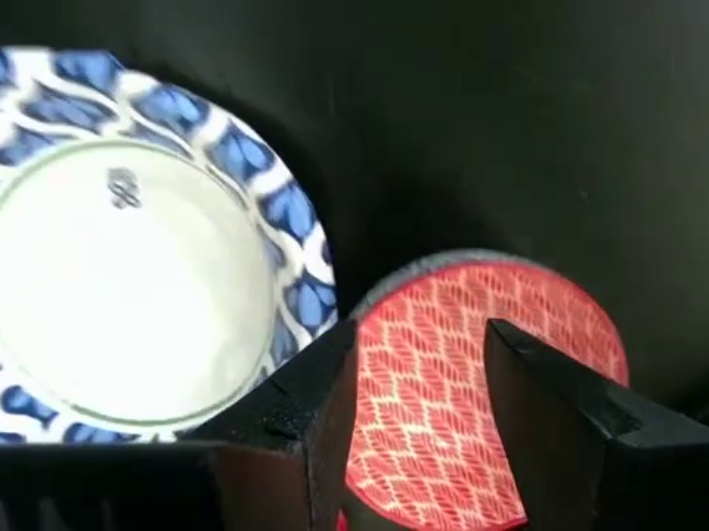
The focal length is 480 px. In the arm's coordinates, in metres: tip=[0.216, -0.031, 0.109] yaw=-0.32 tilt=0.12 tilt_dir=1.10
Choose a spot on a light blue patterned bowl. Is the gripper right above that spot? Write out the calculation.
Light blue patterned bowl: at (126, 275)
Where the gripper would land: (414, 274)
Offset right in the image ≈ -0.124 m
Offset up in the image ≈ -0.011 m
Image right, in the arm's axes = (cos(yaw), sin(yaw)) = (cos(-0.32), sin(-0.32)) = (0.949, -0.315)
Image up, in the arm's axes = (-sin(yaw), cos(yaw)) = (0.315, 0.949)
Move = offset right · image right + offset up · image up = -0.124 · (0.949, -0.315) + (-0.011) · (0.315, 0.949) = (-0.121, 0.029) m
Target = tip + move = (0.216, -0.031) + (-0.121, 0.029) = (0.095, -0.002) m
Length of the move = √((-0.121)² + 0.029²) = 0.124 m
Lined up (within 0.02 m)? 0.124 ≥ 0.02, so no
